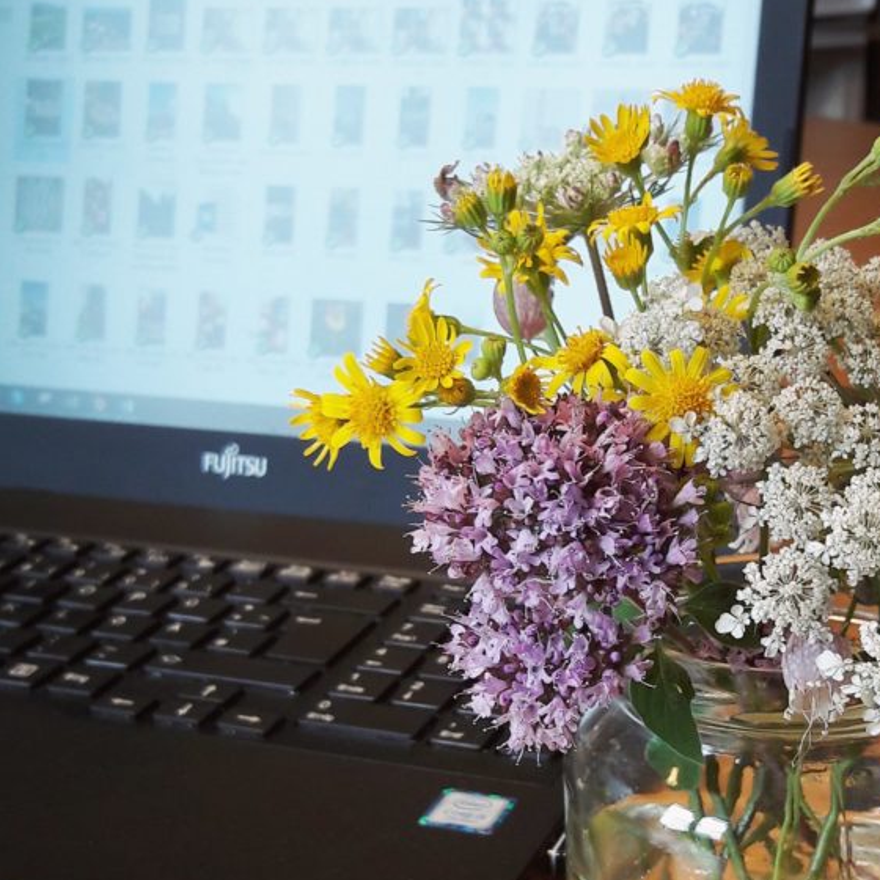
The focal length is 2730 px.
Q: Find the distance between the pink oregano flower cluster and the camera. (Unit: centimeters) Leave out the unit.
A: 43.6
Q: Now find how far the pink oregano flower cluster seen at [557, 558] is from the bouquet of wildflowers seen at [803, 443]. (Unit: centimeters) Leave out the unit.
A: 4.4
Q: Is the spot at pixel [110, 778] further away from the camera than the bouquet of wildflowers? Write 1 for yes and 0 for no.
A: 1
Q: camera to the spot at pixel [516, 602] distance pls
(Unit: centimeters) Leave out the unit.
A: 45.0
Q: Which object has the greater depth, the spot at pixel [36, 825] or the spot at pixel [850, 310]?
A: spot at pixel [36, 825]
